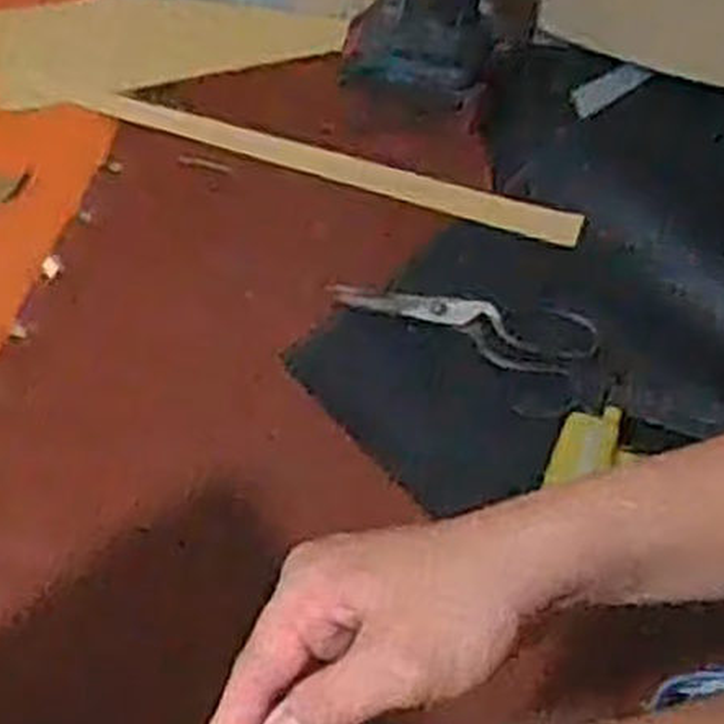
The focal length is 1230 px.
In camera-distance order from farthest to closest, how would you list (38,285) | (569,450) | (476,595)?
(38,285) > (569,450) > (476,595)

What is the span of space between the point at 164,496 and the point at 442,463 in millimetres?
202

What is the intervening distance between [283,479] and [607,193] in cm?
36.2

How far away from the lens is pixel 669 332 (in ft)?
3.115

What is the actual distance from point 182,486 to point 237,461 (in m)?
0.043

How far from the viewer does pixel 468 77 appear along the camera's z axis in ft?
3.356

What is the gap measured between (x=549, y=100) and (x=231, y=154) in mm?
281

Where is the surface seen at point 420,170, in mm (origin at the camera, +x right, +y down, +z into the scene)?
(49, -157, 1015)

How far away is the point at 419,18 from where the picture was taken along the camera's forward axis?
99.4 cm

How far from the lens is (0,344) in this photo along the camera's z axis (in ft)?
3.042

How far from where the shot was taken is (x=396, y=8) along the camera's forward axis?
0.989 m

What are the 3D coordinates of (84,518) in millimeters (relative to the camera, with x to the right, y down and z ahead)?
(-195, 111, 862)

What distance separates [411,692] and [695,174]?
0.708m

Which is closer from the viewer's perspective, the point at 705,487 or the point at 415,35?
the point at 705,487

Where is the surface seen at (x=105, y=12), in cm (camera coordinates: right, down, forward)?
(-22.3, -30.4, 108.9)

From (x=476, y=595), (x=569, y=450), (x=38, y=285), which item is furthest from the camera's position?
(x=38, y=285)

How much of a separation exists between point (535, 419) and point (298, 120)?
0.319 meters

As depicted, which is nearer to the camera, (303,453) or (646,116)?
(303,453)

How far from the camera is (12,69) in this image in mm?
1054

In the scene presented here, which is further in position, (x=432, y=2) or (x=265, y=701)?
(x=432, y=2)

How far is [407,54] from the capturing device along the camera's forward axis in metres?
1.007

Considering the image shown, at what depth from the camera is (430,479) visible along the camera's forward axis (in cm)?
89.3

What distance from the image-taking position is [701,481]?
458 mm
